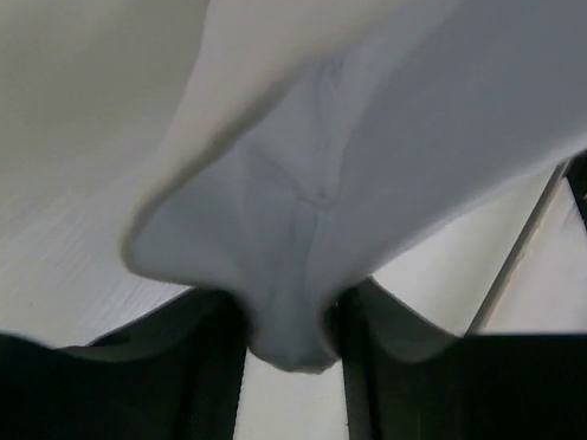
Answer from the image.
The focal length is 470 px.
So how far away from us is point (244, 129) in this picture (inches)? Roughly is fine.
Looks like 5 in.
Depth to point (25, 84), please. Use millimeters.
It's roughly 194 mm from the lens.
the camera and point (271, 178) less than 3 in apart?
No.
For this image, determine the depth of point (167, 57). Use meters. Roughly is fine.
0.23 m from the camera.
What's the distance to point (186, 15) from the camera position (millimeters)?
Its depth is about 227 mm.
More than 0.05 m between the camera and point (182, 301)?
Yes.
